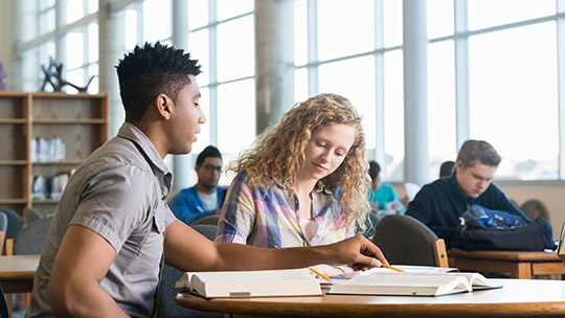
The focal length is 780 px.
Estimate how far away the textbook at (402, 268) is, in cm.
187.0
